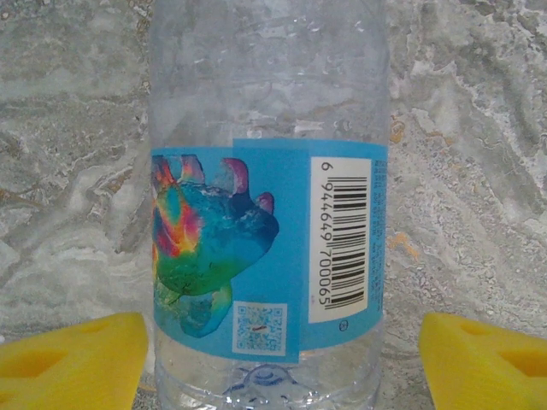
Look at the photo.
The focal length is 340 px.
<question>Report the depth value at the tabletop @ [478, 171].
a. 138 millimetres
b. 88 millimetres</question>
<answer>a</answer>
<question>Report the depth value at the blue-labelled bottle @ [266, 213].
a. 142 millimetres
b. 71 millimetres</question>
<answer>b</answer>
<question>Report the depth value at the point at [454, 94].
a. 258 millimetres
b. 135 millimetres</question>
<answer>b</answer>
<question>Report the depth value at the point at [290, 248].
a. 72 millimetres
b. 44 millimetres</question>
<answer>a</answer>
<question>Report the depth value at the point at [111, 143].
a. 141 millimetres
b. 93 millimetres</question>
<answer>a</answer>
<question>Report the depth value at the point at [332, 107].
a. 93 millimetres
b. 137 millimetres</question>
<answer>b</answer>
